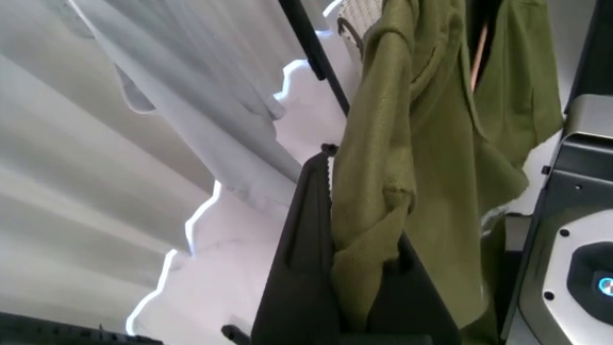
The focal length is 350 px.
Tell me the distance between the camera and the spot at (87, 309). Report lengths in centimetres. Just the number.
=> 116.5
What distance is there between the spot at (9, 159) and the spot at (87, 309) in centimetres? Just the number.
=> 58.6
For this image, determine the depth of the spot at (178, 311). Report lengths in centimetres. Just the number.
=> 125.3
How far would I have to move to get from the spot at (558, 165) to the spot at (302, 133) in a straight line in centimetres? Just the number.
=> 114.3
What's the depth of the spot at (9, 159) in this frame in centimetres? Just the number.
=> 86.9
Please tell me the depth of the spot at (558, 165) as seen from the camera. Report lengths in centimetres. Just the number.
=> 35.2
